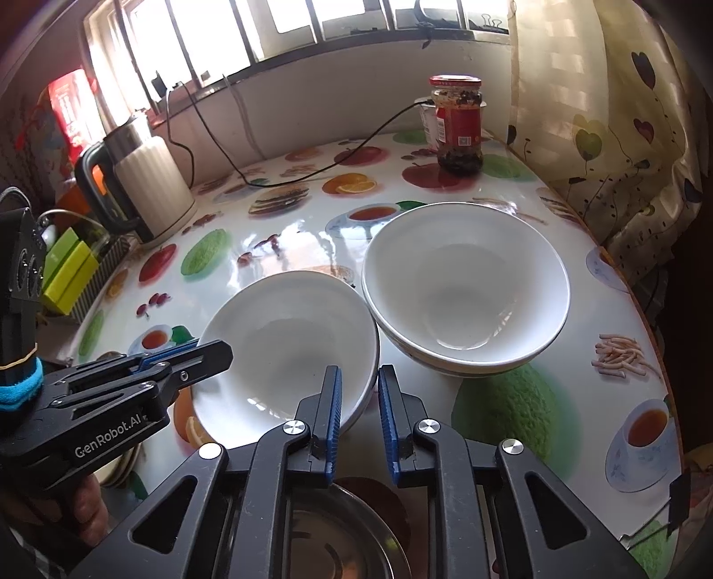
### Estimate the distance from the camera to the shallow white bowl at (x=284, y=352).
0.174 m.

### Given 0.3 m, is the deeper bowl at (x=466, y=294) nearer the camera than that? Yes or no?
Yes.

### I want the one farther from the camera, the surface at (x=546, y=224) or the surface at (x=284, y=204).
The surface at (x=284, y=204).

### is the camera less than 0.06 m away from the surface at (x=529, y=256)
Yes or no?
No.

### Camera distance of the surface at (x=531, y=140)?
0.342 m.

